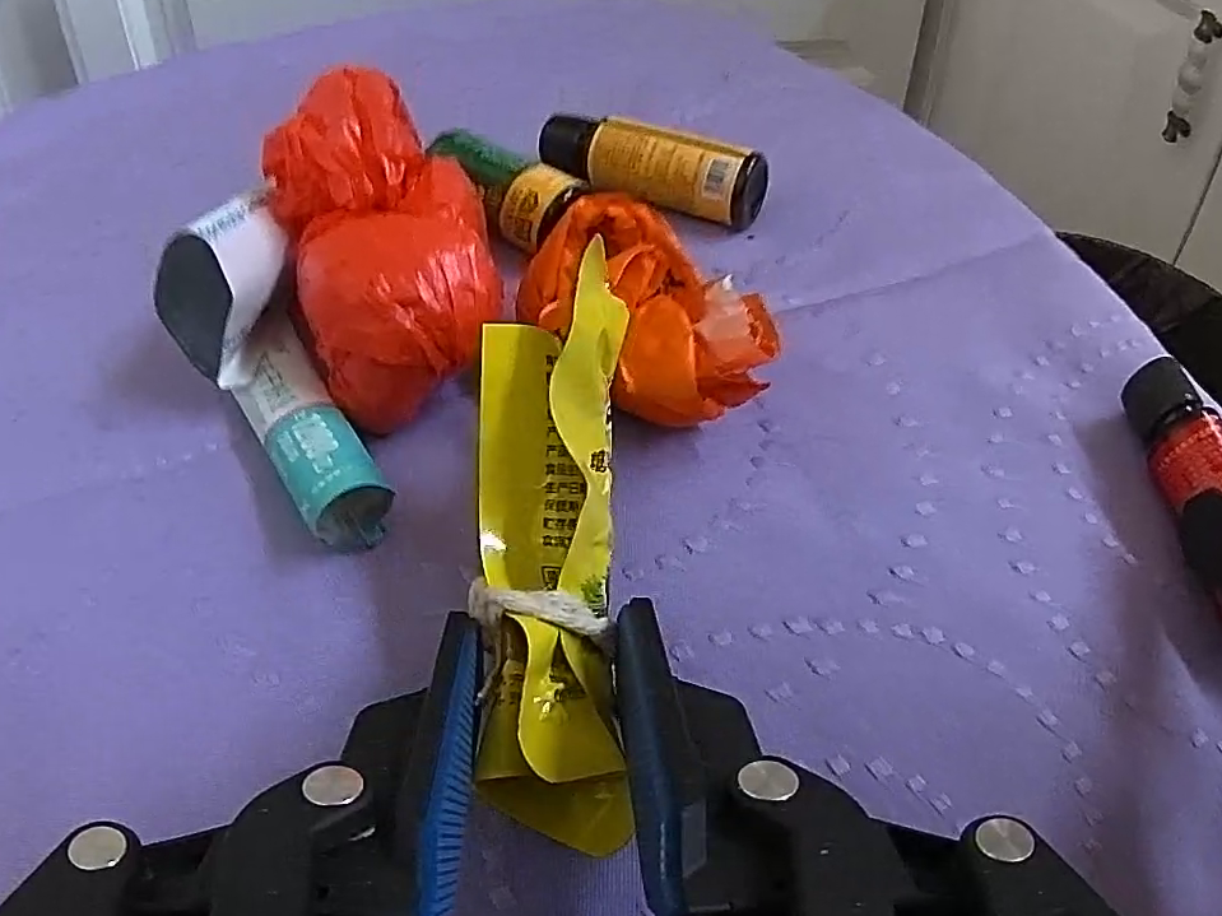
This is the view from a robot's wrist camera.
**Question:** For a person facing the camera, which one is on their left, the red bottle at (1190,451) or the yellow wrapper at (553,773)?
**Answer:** the red bottle

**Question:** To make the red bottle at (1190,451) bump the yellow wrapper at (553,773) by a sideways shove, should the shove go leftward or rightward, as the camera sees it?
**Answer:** leftward

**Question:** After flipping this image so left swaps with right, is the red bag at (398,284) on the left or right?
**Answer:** right

